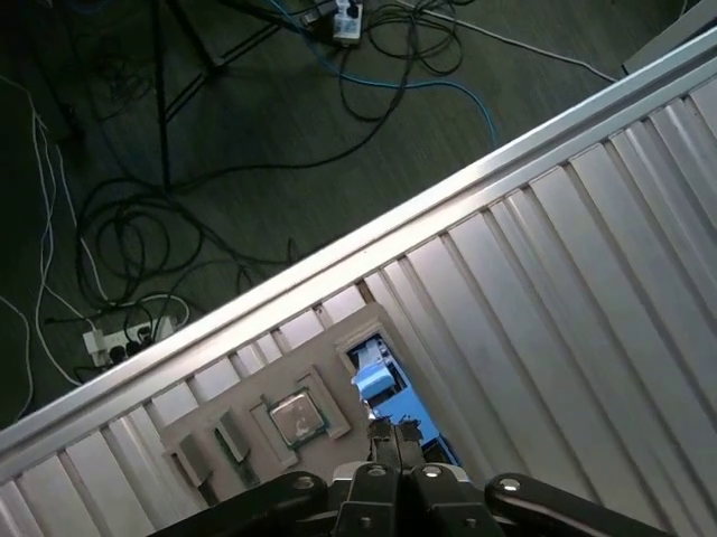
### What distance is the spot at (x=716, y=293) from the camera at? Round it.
0.36 metres

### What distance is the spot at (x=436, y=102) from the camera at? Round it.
1.20 metres

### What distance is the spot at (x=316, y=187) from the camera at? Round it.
1.19 metres

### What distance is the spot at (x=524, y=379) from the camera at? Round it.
0.36 metres

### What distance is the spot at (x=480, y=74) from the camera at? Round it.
1.21 metres

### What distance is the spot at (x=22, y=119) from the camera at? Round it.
1.19 metres

